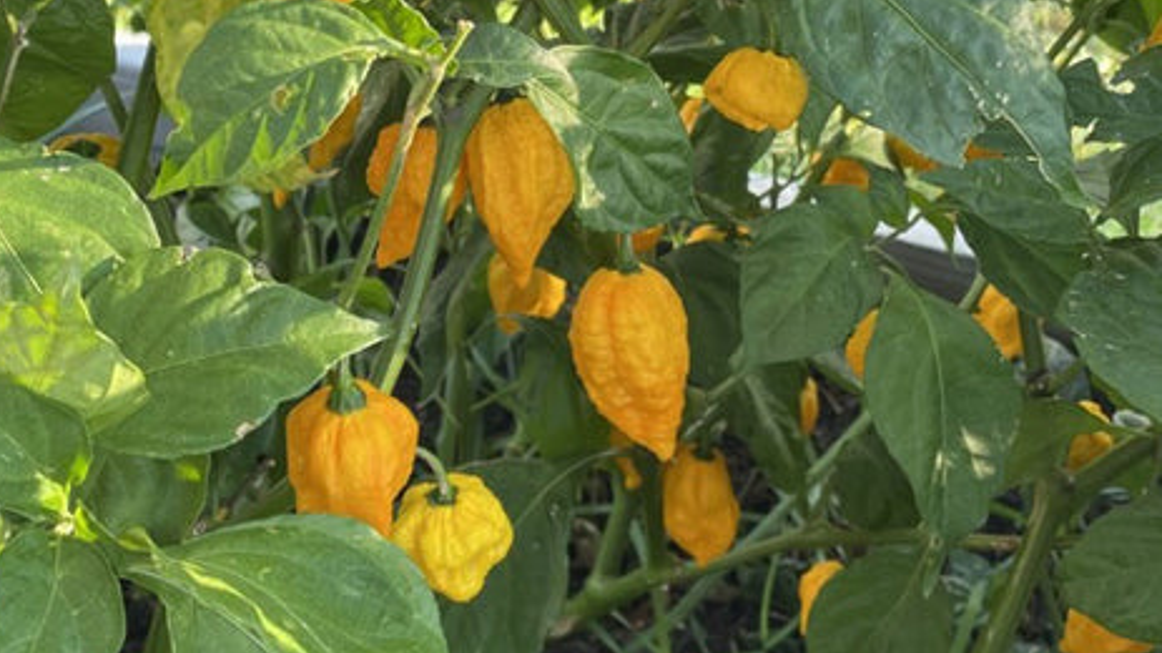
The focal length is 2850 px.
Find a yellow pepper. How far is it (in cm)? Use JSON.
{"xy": [633, 352], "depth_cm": 87.0}
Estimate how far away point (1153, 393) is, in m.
0.80
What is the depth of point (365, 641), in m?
0.70
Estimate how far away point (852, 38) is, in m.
0.81
